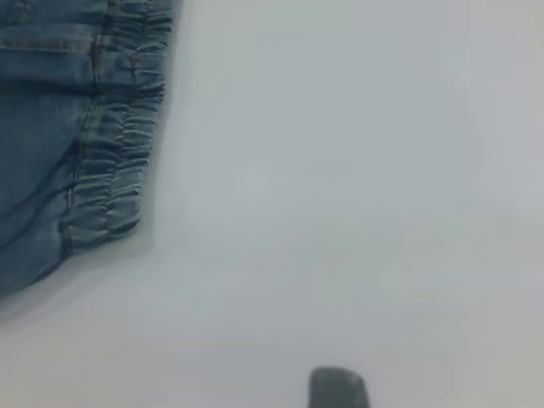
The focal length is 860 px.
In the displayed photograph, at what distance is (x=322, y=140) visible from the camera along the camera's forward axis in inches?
19.18

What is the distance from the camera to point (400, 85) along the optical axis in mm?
508

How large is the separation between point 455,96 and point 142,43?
0.191 meters

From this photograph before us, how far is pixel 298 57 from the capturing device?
20.54 inches

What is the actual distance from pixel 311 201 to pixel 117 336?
12.6 cm

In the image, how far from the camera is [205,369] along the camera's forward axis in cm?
41.5

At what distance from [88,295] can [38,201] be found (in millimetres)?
64

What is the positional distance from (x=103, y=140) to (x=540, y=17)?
0.903 ft

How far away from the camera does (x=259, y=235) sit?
1.492 ft

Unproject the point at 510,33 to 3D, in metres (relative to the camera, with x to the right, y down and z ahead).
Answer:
(0.145, -0.104, 0.527)

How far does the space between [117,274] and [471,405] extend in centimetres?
18.5

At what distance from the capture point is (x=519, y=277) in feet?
1.437

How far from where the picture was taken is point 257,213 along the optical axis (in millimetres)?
462

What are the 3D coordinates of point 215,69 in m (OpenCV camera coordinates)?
(-0.034, -0.081, 0.518)

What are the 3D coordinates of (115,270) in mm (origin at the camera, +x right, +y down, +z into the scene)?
(-81, 35, 445)

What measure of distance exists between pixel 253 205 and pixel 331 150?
5.6 cm

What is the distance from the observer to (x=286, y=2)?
0.546m

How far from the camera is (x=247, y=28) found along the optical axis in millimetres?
535
